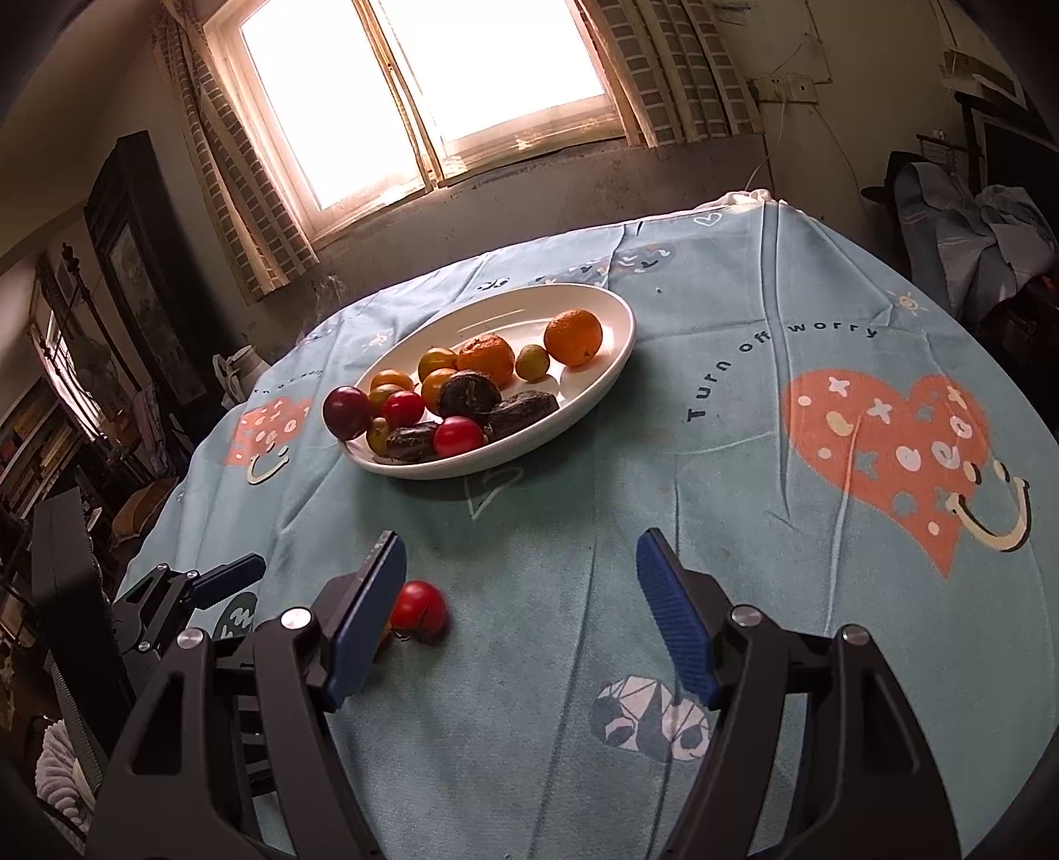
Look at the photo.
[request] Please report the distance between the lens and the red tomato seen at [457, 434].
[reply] The depth is 248mm.
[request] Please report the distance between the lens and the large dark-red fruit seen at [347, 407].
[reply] The depth is 275mm.
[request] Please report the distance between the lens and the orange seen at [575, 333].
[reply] The depth is 285mm.
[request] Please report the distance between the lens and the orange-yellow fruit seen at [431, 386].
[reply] The depth is 291mm.
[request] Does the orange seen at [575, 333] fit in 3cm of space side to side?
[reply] no
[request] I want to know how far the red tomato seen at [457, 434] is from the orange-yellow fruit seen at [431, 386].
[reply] Around 61mm.
